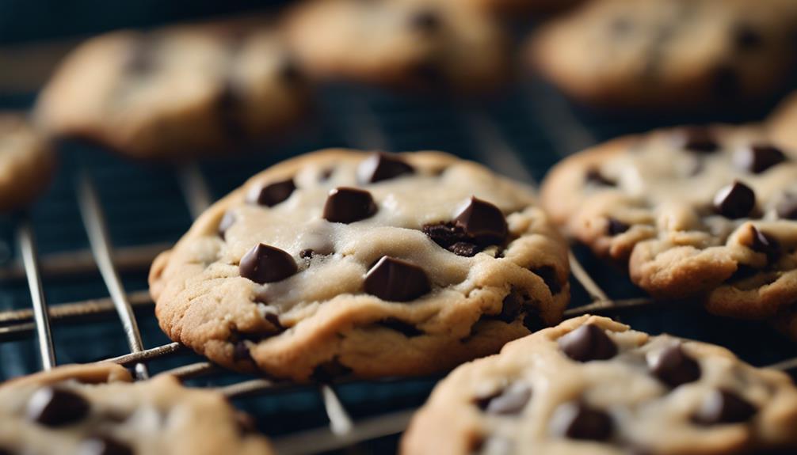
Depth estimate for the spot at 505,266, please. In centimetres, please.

about 22.3 cm

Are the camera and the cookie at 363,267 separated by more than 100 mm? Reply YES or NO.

YES

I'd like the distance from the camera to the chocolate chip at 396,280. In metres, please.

about 0.214 m

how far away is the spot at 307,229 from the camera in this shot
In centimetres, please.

about 23.2 cm

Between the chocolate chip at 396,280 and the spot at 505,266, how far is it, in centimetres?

about 2.1 cm

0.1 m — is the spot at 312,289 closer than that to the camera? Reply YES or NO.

NO

